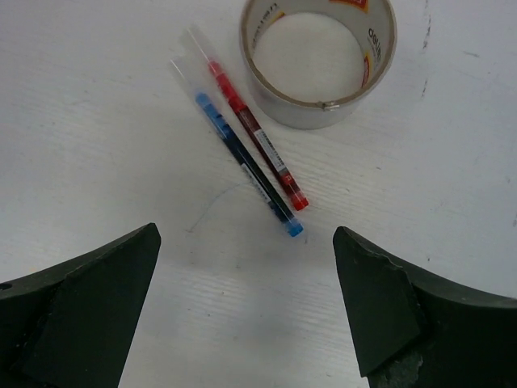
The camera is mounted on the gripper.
Which side of the fingers is the grey tape roll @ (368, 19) on, and how far over (mm)?

71 mm to the right

Distance between end-effector fingertips and the red pen @ (196, 36) (mm)?

147 mm

To get my fingers lined up with the thin blue-ink pen @ (195, 86), which way and how far do I move sideways (mm)?

38 mm to the left

find the forward offset of the thin blue-ink pen @ (195, 86) from the fingertips along the tool axis
[mm]

112 mm

What's the camera's distance to the grey tape roll (mm)?

186 mm

